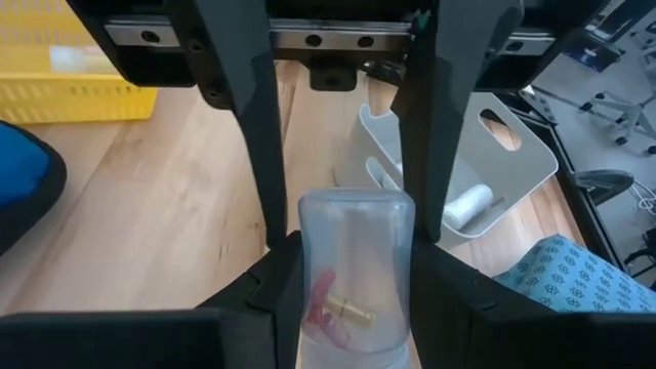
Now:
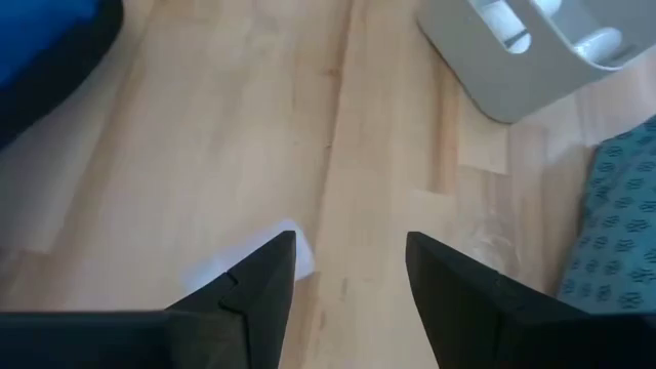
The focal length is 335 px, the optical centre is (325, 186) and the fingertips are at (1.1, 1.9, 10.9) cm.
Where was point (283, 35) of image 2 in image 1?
[215, 194]
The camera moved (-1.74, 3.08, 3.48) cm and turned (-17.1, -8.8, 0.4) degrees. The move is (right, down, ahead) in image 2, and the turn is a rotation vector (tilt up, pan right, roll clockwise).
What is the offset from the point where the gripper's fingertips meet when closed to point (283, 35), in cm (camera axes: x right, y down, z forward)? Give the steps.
In image 1: (215, 194)
Lens distortion: small
Without the rotation = (215, 194) rotated by (17.1, 8.8, -0.4) degrees = (267, 94)
Shift in y = 94 - 35 = 59 px
Pixels from centre = 94 - 186 = -92 px
Depth = (focal length × move down - pixels from centre × move ahead) / shift = (335 × 3.08 - (-92) × 3.48) / 59 = (1031.8 - (-320.16)) / 59 = 1351.96 / 59 = 22.9 cm
Right of the camera = (x - centre x) × depth / focal length = (283 - 325) × 22.9 / 335 = -2.9 cm
Down from the camera = (y - centre y) × depth / focal length = (35 - 186) × 22.9 / 335 = -10.3 cm
Offset = (right, down, depth) - fingertips = (-2.9, -10.3, 22.9) - (1.1, 1.9, 10.9) = (-4.0, -12.2, 12.0) cm
Between the fingers? no
